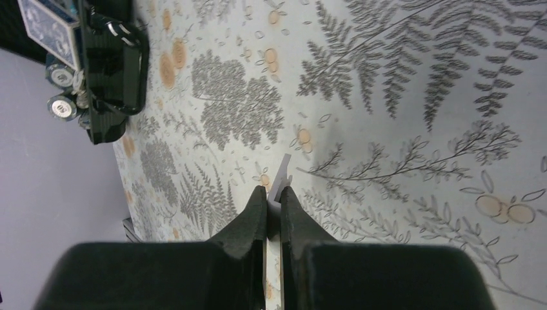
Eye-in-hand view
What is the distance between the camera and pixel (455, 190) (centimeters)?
12.6 cm
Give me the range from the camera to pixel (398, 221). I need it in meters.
0.151 m
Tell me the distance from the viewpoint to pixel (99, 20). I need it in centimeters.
31.0 cm
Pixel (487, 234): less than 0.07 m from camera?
nope
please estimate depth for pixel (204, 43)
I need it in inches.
9.7 in
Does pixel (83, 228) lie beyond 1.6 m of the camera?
nope
